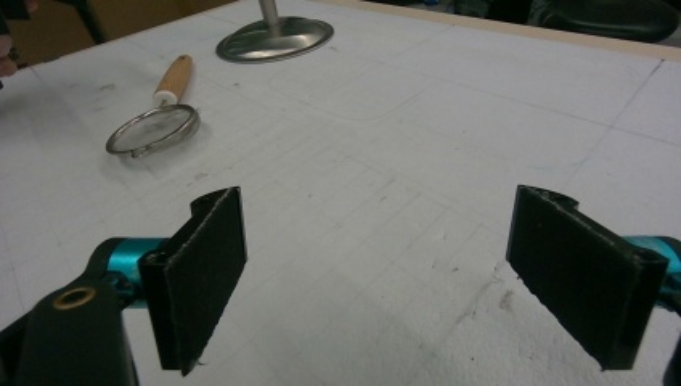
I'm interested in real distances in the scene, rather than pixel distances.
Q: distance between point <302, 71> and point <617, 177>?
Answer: 27.5 centimeters.
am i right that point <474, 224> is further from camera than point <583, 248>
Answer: Yes.
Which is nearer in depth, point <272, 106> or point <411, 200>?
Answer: Point <411, 200>.
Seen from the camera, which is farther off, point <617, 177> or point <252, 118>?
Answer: Point <252, 118>.
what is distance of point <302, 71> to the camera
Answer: 35.3 centimeters.
